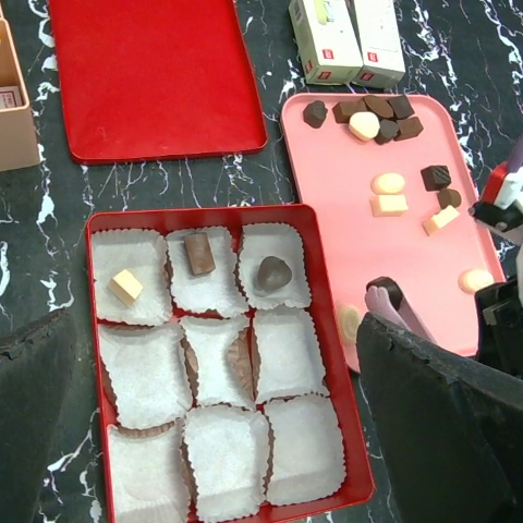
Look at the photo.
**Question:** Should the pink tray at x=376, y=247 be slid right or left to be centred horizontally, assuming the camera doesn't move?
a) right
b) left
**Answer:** b

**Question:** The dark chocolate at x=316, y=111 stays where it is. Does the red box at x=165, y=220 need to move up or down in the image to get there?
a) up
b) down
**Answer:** a

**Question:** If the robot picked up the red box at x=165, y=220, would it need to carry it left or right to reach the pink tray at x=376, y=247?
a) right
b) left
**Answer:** a

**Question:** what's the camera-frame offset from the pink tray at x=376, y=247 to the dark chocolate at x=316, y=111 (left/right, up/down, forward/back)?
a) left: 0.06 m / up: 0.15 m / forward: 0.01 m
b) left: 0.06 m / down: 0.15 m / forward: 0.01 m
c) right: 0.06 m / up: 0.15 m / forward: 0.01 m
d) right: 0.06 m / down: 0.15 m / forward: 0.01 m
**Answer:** a

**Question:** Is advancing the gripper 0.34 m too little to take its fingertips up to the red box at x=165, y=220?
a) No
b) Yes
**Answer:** a

